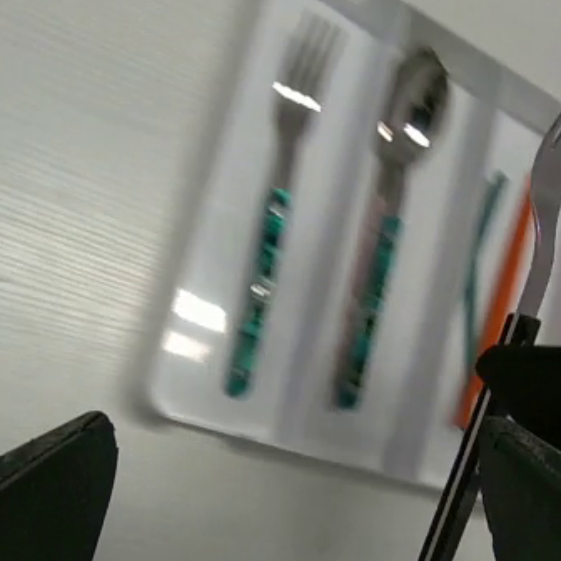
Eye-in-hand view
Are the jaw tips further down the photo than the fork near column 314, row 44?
Yes.

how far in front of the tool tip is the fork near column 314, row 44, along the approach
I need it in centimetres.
About 30.5 centimetres along the axis.

